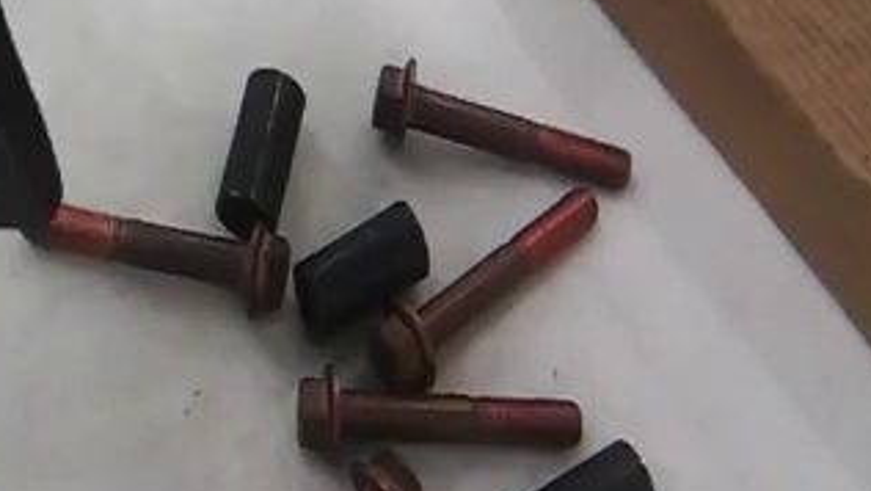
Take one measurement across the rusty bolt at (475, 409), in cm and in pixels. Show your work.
True size ≈ 6.1 cm
Edge pixels: (299, 409), (577, 409)
Size in the image = 577 - 299 = 278 px
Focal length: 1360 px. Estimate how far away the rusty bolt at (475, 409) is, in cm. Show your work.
Depth = focal length * true size / size in the image = 1360 * 6.1 / 278 = 29.8 cm
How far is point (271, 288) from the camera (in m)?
0.305
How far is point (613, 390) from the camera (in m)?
0.308
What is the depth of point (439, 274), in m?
0.318
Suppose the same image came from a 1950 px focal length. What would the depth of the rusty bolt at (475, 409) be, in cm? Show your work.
Depth = focal length * true size / size in the image = 1950 * 6.1 / 278 = 42.8 cm
